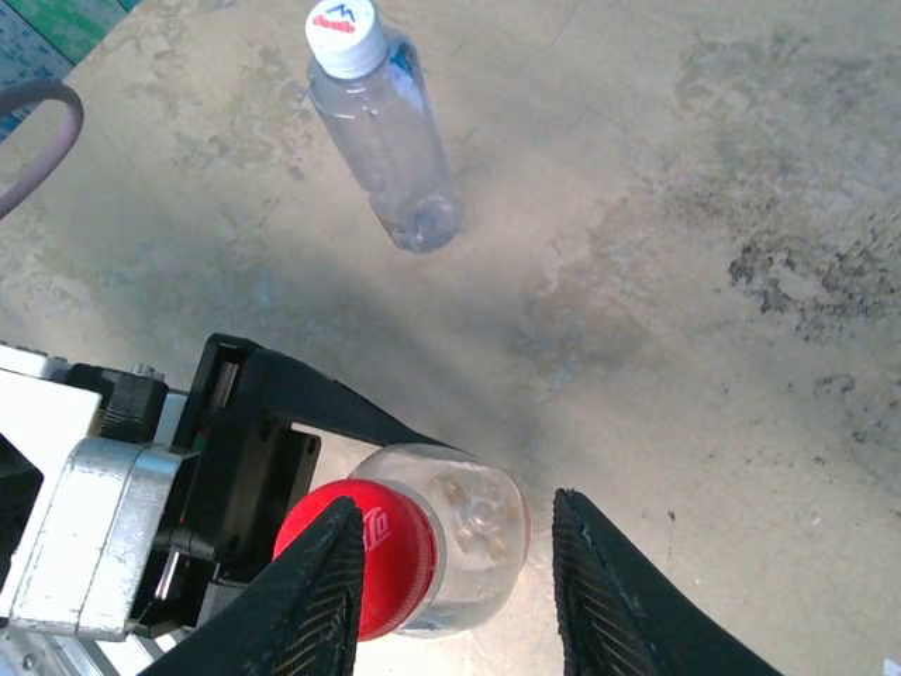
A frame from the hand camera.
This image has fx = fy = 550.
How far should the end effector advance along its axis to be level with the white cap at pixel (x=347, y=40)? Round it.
19 centimeters

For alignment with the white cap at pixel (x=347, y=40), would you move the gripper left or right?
left

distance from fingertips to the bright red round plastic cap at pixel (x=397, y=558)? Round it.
2 centimeters

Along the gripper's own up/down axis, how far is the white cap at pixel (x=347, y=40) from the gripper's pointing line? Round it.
8 centimeters up

